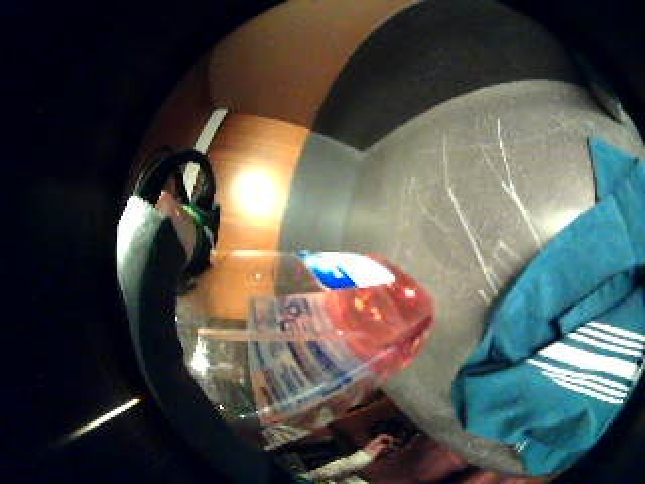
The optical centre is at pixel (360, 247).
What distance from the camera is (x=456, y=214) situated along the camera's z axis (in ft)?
0.698
